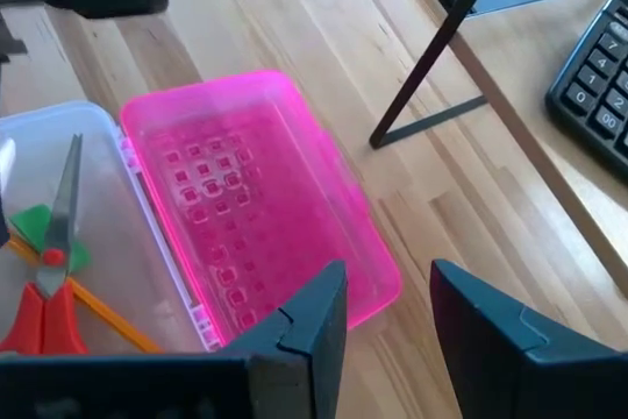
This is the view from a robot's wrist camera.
Taking the green eraser @ (31, 221) as the reference point, is the thin black frame rail @ (420, 73) to the right or to the left in the picture? -> right
As the frame is displayed, does the thin black frame rail @ (420, 73) sit down or up from the green eraser @ (31, 221)? -> up
Would a 0.09 m advance along the gripper axis move the fingertips beyond the level of the thin black frame rail @ (420, 73)? -> no
